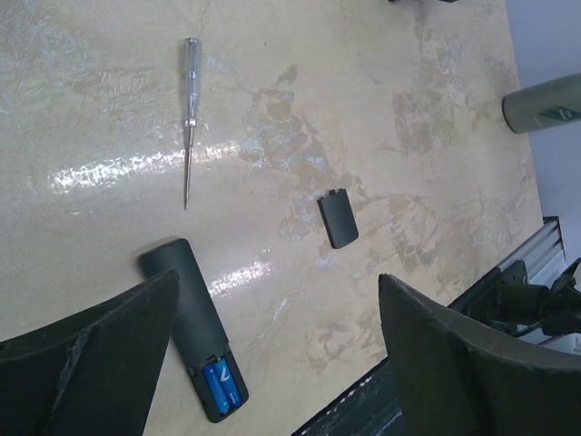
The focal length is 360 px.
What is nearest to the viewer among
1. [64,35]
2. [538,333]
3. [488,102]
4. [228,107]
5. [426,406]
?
[426,406]

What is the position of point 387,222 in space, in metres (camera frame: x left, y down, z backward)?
(-0.108, 0.002, -0.423)

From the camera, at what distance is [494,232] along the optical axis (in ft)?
1.90

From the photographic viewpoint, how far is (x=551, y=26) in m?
0.62

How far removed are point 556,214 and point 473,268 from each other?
13.16 inches

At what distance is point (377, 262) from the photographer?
1.345 feet

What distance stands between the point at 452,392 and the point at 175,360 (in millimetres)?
242

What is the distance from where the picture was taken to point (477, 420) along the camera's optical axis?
70 mm

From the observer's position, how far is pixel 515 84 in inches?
25.42

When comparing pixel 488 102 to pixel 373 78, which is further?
pixel 488 102

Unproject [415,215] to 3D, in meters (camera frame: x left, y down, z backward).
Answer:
(-0.153, -0.007, -0.456)

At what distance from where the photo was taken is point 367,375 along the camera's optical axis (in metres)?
0.39

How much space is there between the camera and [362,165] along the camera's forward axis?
0.40 metres

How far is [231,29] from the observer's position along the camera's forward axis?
312 mm

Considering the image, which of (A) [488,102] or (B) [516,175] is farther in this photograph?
(B) [516,175]

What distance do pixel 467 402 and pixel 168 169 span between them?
25.6 cm

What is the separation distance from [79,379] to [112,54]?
25.1 centimetres
